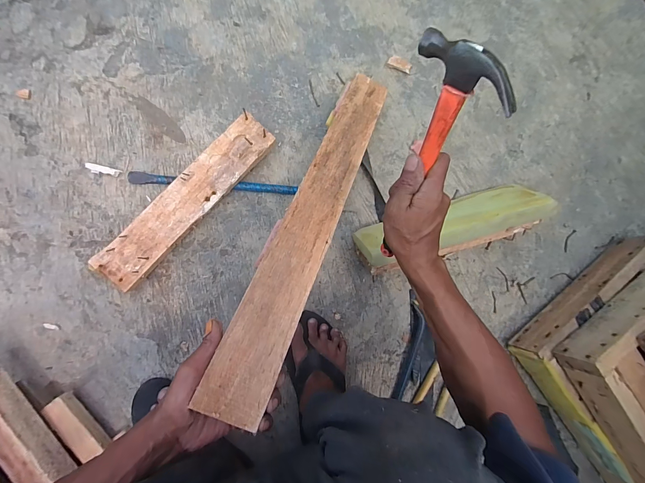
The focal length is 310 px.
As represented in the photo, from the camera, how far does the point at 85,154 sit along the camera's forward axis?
0.590m

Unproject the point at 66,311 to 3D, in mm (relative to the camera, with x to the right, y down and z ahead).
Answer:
(-468, 127, 563)

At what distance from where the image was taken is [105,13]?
605mm

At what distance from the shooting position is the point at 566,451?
65.6cm

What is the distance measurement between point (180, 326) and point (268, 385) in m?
0.326

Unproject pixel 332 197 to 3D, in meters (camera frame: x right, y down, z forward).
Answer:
(0.016, -0.070, 0.489)

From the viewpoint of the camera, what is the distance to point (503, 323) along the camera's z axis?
673mm

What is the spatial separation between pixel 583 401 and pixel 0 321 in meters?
1.060

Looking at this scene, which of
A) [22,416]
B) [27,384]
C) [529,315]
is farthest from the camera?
[529,315]

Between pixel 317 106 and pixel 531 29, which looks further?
pixel 531 29

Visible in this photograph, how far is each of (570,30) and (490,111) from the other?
0.315 metres

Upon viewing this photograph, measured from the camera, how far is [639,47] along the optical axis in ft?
2.541

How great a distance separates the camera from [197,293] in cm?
60.5

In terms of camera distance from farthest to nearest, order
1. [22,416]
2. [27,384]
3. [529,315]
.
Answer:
[529,315]
[27,384]
[22,416]

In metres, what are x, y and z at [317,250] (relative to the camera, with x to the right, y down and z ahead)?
(-0.007, 0.014, 0.442)

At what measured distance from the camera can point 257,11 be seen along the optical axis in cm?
64.8

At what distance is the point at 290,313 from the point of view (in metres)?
0.393

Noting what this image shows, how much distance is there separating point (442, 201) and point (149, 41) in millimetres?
659

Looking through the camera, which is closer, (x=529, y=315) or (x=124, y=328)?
(x=124, y=328)

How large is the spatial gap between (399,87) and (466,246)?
1.224 ft

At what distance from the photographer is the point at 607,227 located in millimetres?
725

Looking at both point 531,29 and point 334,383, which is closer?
point 334,383

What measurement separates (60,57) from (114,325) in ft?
1.719
